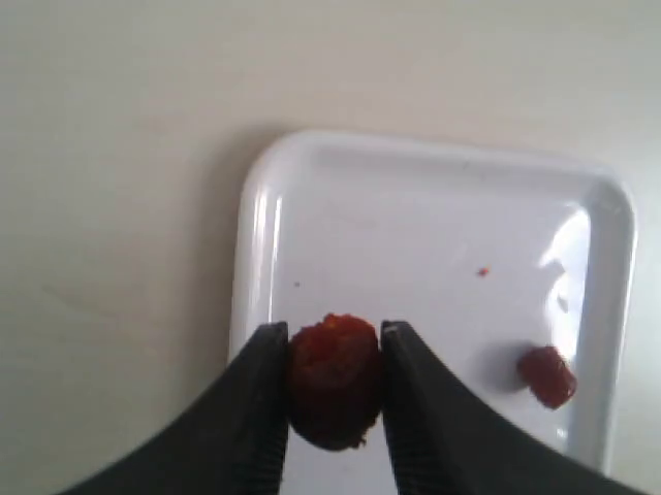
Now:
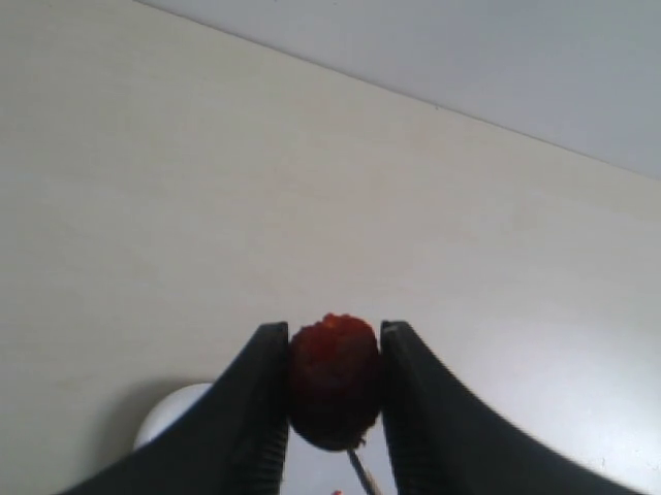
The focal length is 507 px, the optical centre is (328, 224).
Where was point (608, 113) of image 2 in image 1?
out of view
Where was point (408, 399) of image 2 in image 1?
on the gripper
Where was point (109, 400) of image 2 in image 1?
[202, 154]
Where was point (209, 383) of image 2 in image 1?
[320, 139]
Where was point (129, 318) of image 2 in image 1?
[212, 51]
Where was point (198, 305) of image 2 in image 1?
[299, 37]
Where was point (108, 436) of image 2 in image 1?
[206, 195]
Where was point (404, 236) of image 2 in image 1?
out of view
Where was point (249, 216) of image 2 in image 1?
out of view
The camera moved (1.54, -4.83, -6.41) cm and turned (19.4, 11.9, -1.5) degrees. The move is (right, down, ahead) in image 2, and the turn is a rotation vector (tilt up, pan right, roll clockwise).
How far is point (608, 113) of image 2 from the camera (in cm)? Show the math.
Same point in image 1: out of view, so can't triangulate
Estimated depth ≈ 41.6 cm
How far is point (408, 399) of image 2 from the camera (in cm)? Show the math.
Same point in image 1: it moves with the camera, so can't triangulate
Estimated depth ≈ 8.8 cm
